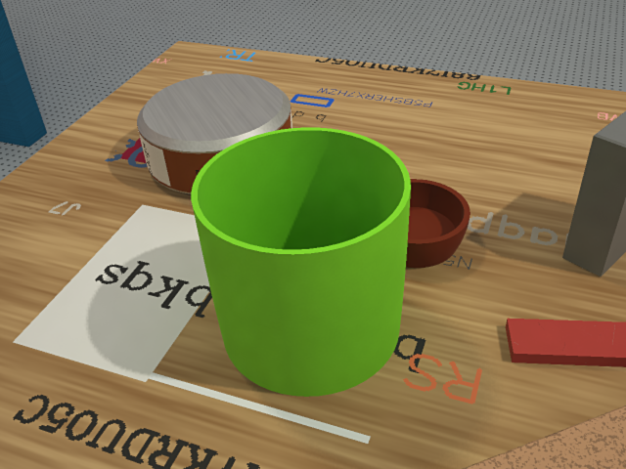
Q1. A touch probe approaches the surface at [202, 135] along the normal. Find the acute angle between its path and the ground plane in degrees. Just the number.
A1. 90

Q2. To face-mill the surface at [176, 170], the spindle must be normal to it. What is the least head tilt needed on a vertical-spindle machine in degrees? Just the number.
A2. 90

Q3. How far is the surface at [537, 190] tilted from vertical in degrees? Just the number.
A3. 90

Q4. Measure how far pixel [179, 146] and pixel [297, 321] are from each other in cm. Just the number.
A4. 14.8

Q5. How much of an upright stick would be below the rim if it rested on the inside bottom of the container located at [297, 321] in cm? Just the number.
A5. 6.8

